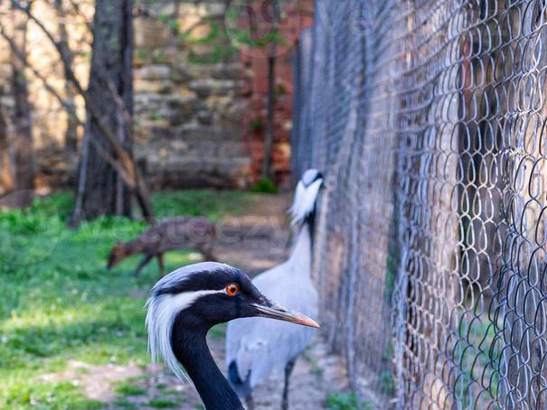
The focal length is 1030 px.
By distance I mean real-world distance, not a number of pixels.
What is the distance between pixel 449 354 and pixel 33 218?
30.5 feet

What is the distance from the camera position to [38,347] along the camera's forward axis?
6.49 m

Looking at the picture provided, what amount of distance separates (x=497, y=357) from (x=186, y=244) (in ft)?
22.8

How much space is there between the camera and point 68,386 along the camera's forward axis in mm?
5737

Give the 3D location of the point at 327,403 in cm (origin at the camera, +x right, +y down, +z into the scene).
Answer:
(32, 117, 603)

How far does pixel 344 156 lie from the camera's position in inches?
281

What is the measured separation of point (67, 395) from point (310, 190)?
183 centimetres

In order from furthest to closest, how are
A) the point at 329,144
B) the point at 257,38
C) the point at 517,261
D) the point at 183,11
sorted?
the point at 183,11
the point at 257,38
the point at 329,144
the point at 517,261

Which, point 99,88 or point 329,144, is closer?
point 329,144

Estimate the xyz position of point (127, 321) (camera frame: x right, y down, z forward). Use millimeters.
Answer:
(-1077, 855, 7504)

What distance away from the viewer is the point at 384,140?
533 cm

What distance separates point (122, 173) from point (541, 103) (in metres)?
9.54

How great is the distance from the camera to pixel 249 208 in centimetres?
1429

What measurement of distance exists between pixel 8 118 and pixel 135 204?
388 centimetres

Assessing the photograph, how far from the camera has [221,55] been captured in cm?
1239

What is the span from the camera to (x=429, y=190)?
12.4ft

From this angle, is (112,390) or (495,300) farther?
(112,390)

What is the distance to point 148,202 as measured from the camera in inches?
480

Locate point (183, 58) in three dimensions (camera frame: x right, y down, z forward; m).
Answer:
(-1.36, -2.22, 15.69)

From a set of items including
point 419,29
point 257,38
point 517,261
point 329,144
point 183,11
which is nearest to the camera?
point 517,261

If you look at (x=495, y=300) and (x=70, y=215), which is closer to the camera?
(x=495, y=300)

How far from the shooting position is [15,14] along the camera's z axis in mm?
13898

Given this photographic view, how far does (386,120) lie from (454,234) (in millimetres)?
1797
